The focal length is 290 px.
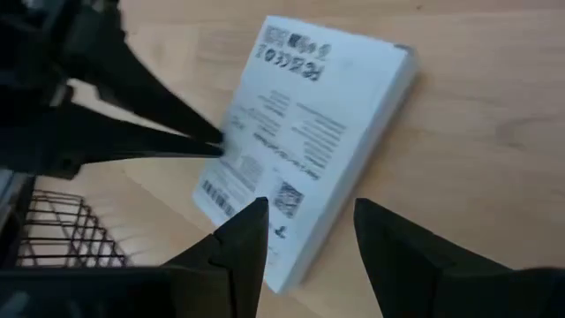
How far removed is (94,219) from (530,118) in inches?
14.17

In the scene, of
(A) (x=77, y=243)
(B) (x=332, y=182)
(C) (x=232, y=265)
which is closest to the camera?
(C) (x=232, y=265)

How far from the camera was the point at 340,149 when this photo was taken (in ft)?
0.393

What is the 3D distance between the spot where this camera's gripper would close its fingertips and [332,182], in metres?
0.018

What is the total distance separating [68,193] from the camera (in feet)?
1.198

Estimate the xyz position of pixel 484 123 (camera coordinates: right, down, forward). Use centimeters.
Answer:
(7.1, -1.3, 10.0)

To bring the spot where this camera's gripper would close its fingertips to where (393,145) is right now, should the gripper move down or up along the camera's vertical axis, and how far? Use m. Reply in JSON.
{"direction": "up", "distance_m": 0.025}

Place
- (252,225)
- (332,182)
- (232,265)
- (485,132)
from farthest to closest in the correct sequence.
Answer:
(332,182) → (485,132) → (252,225) → (232,265)

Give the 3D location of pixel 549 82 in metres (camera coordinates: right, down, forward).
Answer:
(0.085, -0.025, 0.090)

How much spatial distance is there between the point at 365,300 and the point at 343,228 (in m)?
0.031

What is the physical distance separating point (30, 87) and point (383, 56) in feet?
0.459

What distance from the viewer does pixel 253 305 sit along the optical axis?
8.0 centimetres

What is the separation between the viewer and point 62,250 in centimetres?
35.4

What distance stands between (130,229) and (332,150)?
21.5 centimetres

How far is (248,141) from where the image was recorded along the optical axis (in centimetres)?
15.4

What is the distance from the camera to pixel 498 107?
0.321 feet

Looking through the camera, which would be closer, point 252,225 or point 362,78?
point 252,225

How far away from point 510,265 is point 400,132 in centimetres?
5.8

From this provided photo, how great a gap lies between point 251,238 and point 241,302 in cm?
1.5

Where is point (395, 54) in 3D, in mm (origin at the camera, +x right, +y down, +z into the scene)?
(43, -41, 110)

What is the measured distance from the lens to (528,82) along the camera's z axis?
9.3 centimetres

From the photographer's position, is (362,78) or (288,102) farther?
(288,102)

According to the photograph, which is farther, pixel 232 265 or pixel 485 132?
pixel 485 132

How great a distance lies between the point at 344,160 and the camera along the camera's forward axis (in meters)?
0.118

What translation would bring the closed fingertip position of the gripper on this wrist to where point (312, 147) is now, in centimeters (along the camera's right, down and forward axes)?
(0.2, -2.4, 1.9)

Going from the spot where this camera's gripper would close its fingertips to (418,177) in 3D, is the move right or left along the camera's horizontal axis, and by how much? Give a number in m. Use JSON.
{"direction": "right", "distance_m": 0.042}

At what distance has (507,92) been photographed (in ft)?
0.317
